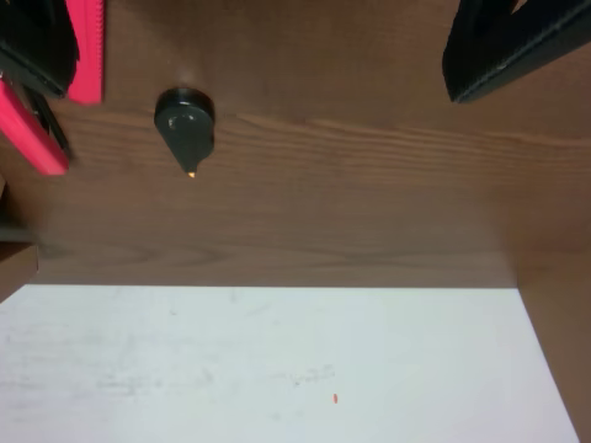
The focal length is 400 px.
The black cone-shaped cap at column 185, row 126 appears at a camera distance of 305 mm.
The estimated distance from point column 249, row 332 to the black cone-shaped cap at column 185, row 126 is 370 mm.
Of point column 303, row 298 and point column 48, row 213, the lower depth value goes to point column 48, row 213.
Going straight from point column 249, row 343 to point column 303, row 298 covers 113 mm.
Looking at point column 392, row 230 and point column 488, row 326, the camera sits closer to point column 392, row 230.
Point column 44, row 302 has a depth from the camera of 549 mm.
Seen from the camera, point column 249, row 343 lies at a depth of 578 mm.
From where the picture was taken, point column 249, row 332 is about 587 mm away.
